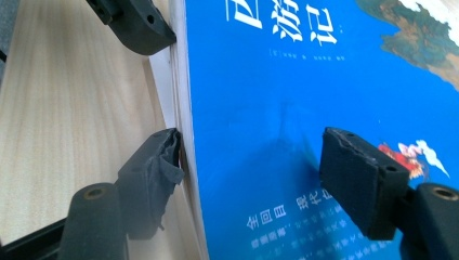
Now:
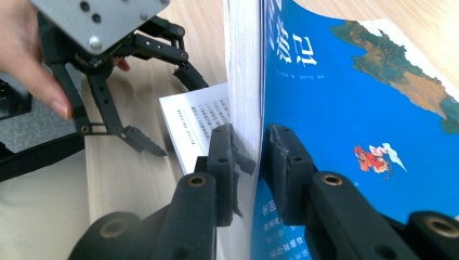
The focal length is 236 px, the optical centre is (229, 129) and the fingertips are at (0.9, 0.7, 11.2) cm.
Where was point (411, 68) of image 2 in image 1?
[456, 50]
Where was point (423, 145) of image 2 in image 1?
out of view
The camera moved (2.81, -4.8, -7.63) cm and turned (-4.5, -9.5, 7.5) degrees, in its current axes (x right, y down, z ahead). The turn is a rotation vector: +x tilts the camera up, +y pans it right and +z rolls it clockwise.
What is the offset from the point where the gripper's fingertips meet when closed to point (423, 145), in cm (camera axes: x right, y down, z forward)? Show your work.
In image 1: out of view, so can't triangulate
Depth by eye ≈ 21.4 cm
Right of the camera ≈ 17.8 cm
Down from the camera ≈ 1.5 cm
Offset = (right, down, depth) − fingertips = (17.8, 1.5, 21.4) − (0.9, 0.7, 11.2) = (16.9, 0.8, 10.2) cm
Would closing now pinch that exact spot? no
